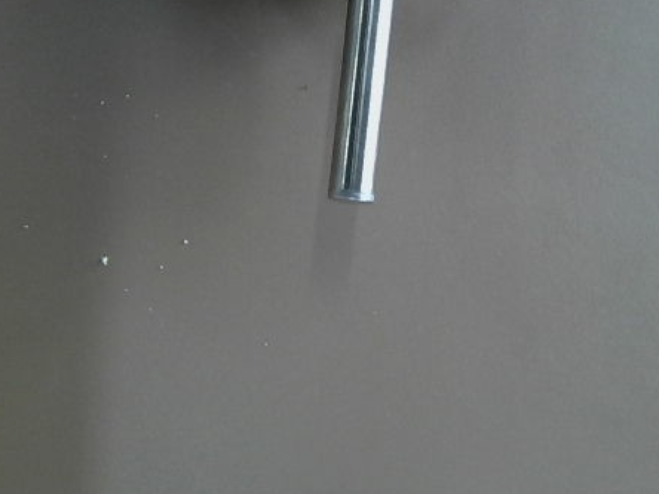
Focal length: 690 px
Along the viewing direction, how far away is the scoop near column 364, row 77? 10.5 inches.
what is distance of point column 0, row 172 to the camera 11.9 inches.
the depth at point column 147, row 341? 12.6 inches.
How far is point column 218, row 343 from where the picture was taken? 12.7 inches.
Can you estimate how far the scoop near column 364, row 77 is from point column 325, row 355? 5.3 inches.
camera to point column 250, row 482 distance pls 13.1 inches.
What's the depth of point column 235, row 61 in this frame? 12.2 inches.
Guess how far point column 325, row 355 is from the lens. 13.0 inches.
